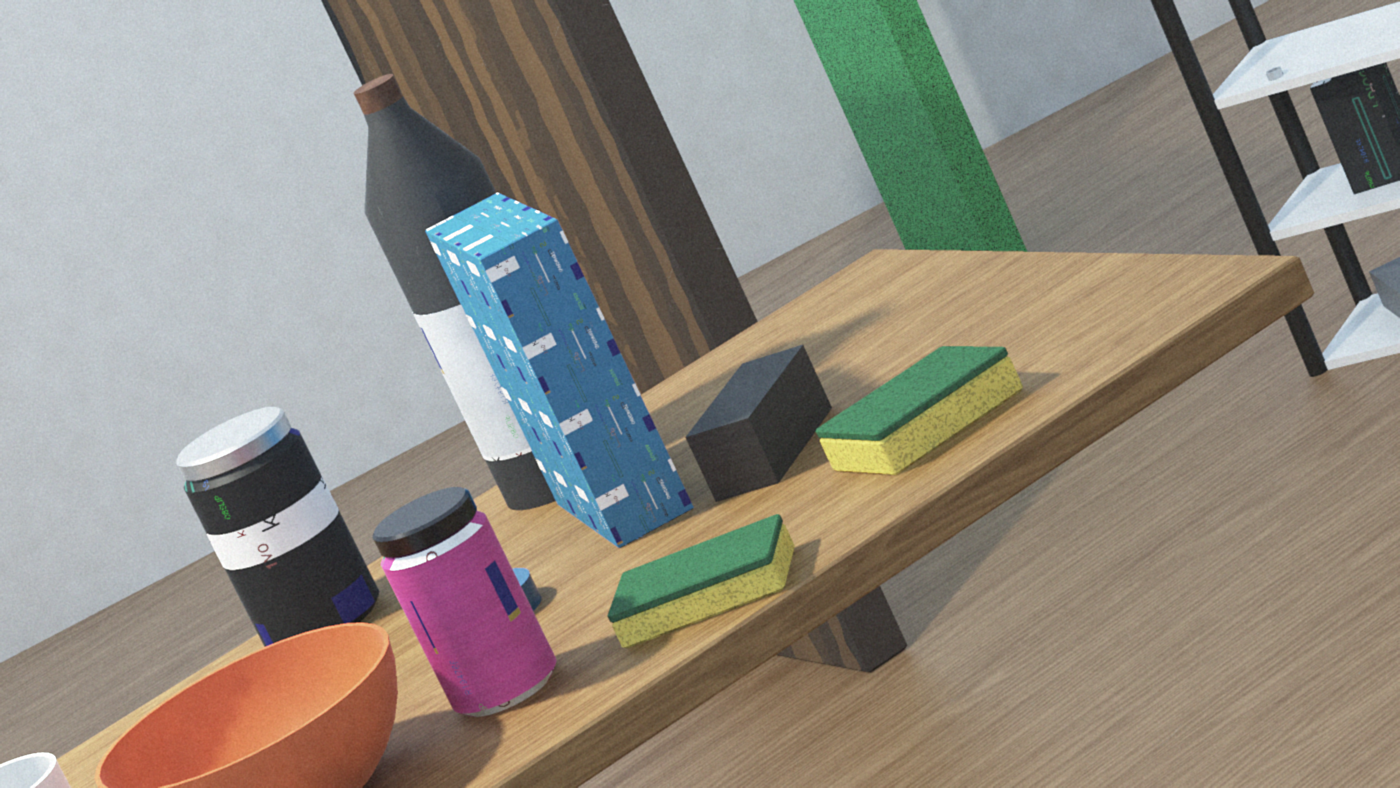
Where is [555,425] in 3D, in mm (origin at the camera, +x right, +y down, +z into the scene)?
(-94, 21, 2682)

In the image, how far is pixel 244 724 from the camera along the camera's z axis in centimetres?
255.3

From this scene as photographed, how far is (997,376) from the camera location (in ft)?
8.594

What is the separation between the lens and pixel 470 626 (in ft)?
8.115

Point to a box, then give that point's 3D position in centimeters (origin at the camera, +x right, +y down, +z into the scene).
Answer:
(560, 368), at (-9.0, -1.6, 265.9)

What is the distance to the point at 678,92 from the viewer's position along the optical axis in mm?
5708

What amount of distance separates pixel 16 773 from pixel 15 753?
108.29 inches

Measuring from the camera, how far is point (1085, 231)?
5.242 m

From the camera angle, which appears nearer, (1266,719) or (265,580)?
(265,580)

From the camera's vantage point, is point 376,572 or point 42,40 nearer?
point 376,572

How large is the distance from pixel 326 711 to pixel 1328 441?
1986 mm

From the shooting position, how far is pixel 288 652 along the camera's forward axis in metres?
2.552

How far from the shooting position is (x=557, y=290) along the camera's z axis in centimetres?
265.1

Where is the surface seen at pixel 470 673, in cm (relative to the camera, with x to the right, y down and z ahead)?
(-13.8, 16.9, 248.3)

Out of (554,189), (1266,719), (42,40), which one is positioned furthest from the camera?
(42,40)

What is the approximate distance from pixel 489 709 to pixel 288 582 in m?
0.315

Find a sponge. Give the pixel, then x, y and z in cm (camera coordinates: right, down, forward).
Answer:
(919,409), at (13.8, 1.0, 258.9)

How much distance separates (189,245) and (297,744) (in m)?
3.238

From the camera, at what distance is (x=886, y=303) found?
294.9 centimetres
